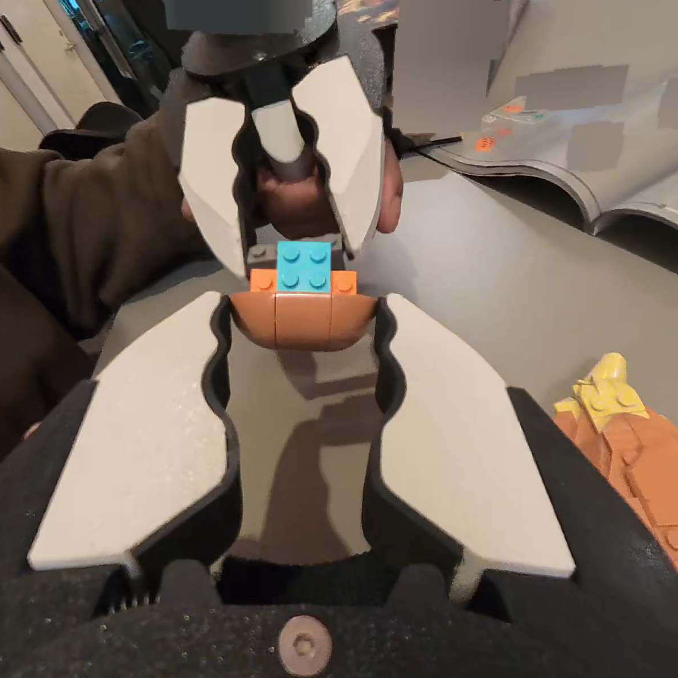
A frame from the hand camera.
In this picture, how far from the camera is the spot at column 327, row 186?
Looks like 15.5cm.
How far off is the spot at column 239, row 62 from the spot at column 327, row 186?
That's roughly 8.6cm.
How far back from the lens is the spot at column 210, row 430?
That's 8.0cm.
